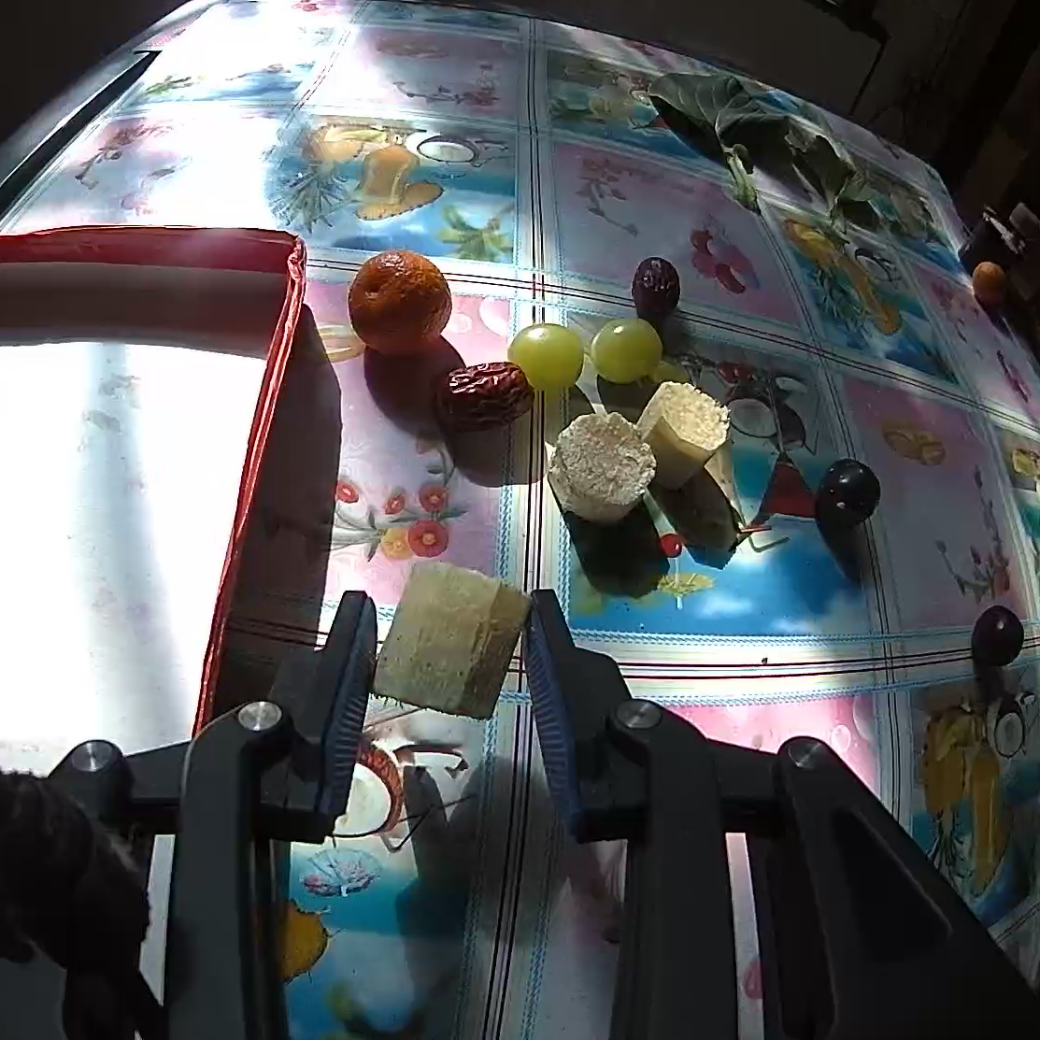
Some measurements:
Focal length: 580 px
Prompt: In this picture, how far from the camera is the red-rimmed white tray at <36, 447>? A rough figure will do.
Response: approximately 17cm

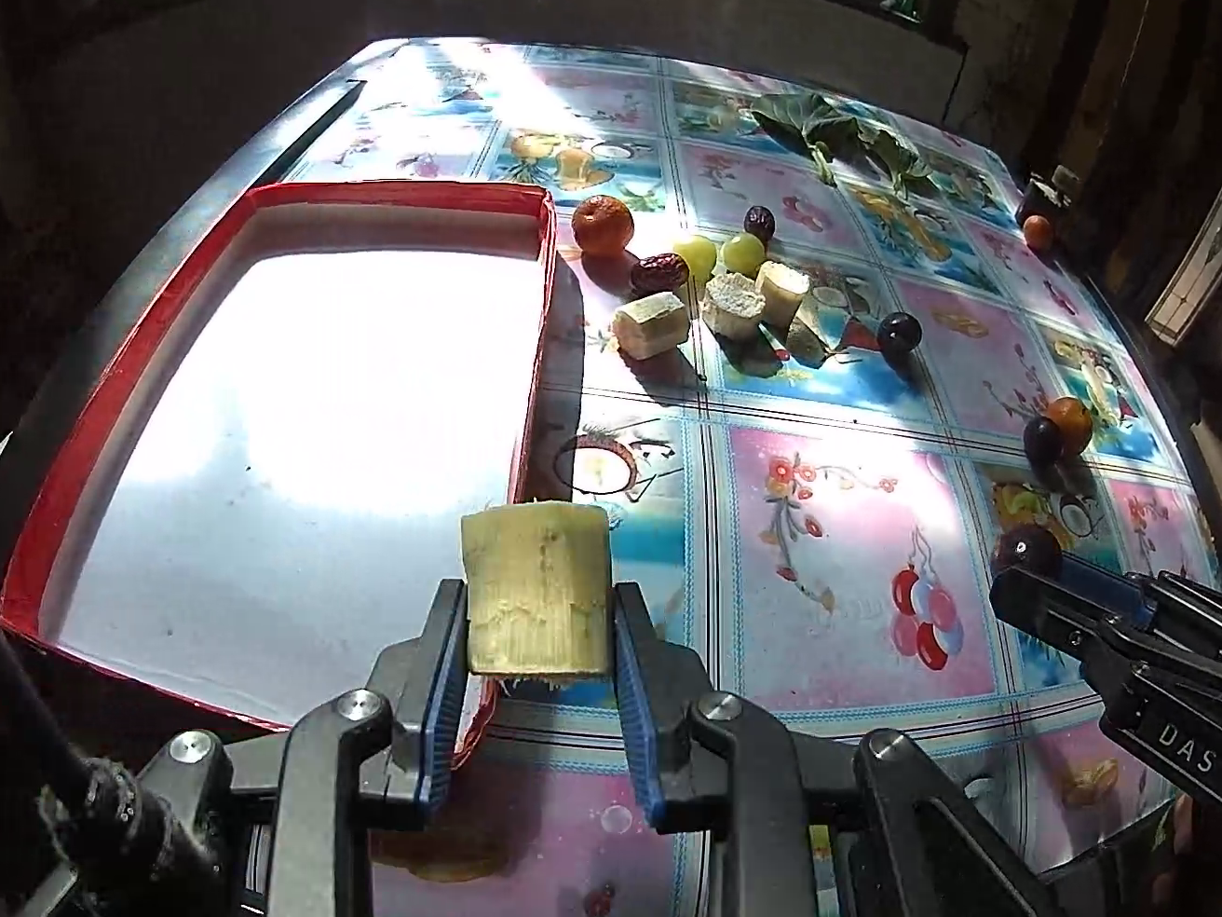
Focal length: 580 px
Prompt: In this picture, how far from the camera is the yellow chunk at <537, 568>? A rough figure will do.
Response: approximately 11cm

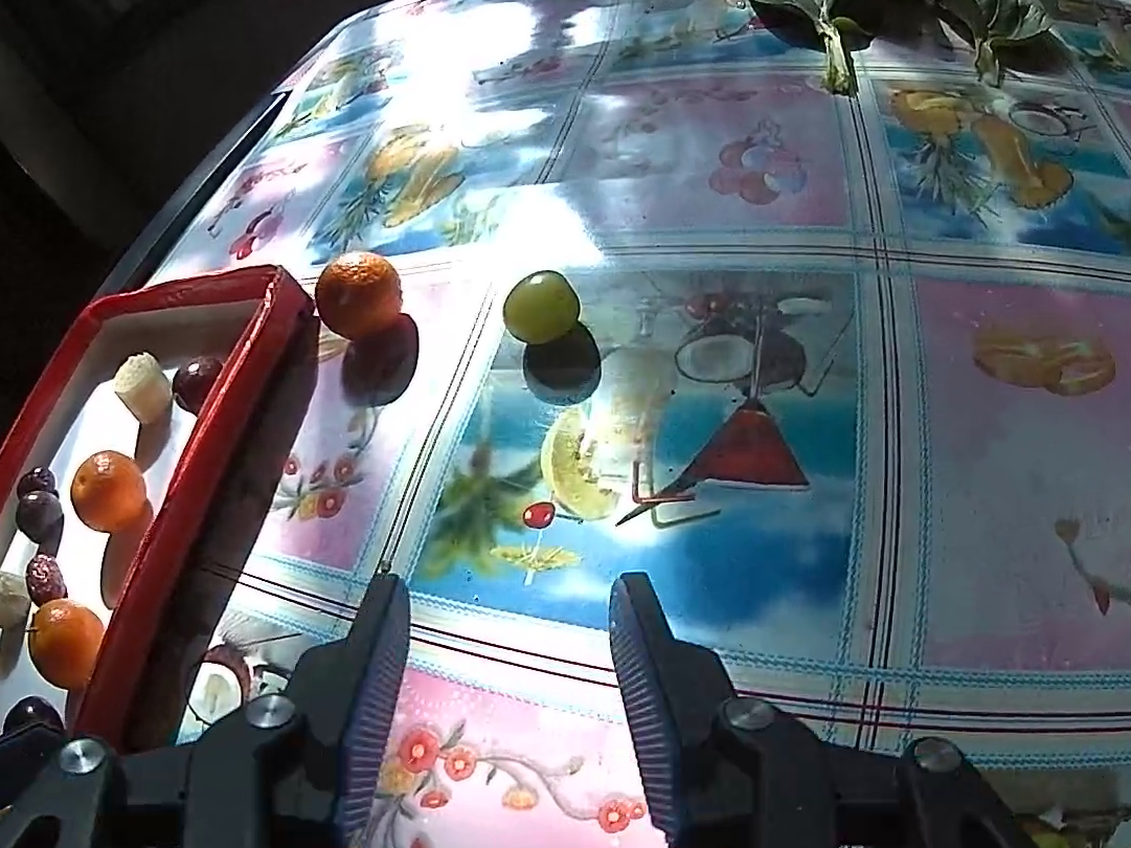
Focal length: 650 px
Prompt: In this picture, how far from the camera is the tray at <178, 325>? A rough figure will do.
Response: approximately 32cm

